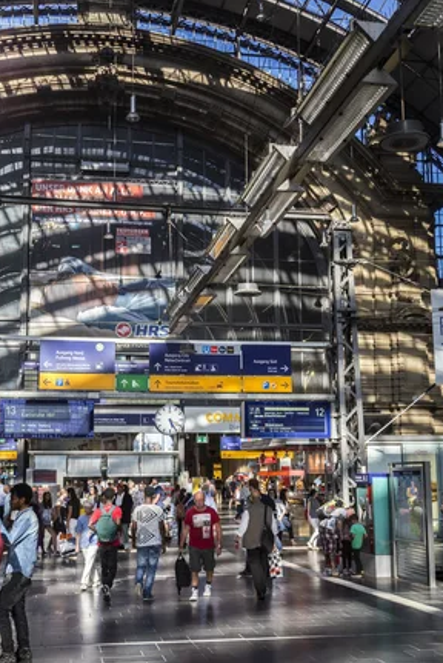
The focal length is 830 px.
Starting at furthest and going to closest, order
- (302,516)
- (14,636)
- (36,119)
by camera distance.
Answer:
(36,119) > (302,516) > (14,636)

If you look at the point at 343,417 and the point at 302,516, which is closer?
the point at 343,417

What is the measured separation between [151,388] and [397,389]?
11457 mm

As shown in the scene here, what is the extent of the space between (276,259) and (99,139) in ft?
28.0

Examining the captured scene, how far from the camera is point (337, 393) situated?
22.9 meters

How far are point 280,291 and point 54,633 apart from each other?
2465 centimetres

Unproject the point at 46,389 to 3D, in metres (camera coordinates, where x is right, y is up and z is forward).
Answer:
(-4.60, -1.54, 21.79)

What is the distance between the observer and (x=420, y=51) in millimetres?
32922

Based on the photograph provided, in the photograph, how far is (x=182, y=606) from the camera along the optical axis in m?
11.9

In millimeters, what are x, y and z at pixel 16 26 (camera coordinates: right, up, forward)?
(-7779, 11521, 31801)

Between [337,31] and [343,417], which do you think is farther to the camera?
[337,31]

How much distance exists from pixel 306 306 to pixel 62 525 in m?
16.1

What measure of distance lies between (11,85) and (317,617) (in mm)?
26067

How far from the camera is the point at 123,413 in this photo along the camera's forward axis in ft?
94.7

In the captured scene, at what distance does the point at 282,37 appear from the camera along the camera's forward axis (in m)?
35.6

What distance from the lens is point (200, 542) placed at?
12.7 meters

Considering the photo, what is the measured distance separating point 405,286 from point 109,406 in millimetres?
12056

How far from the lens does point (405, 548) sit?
14799 millimetres

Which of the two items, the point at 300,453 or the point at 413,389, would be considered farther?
the point at 300,453

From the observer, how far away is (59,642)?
9.27 m

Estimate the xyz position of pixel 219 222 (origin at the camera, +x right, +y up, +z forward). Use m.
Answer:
(-0.10, 4.37, 33.53)

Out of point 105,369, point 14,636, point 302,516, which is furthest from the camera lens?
point 302,516

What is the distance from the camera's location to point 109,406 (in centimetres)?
3109
